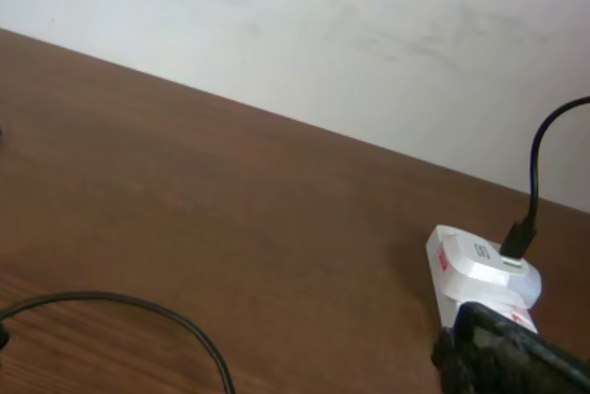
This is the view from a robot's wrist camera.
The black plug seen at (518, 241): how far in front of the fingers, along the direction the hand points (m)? 0.218 meters
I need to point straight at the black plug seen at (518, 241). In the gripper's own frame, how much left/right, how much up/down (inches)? 8.4 inches to the right and 5.4 inches down
